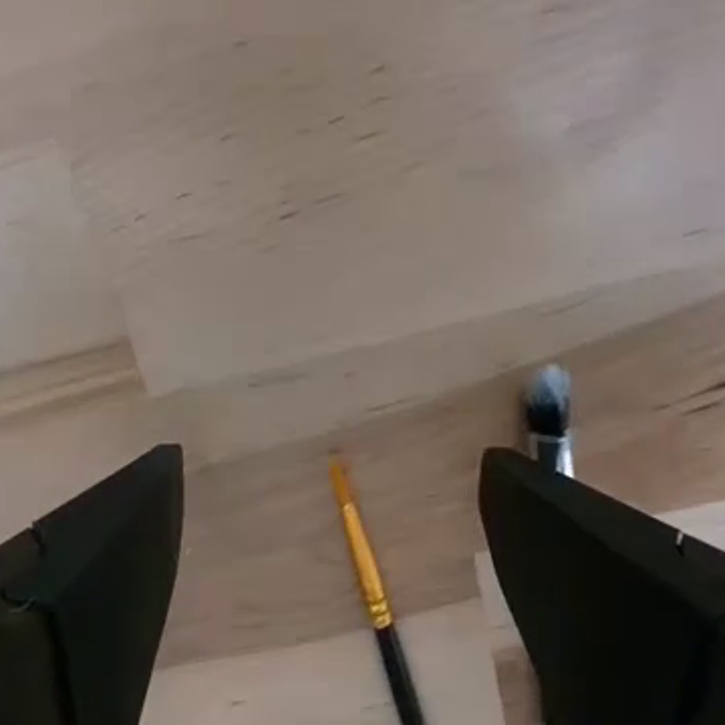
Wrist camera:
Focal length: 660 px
Prompt: Report fingertip-to-paintbrush at (359, 546) range.
Response: Roughly 0.7 inches.

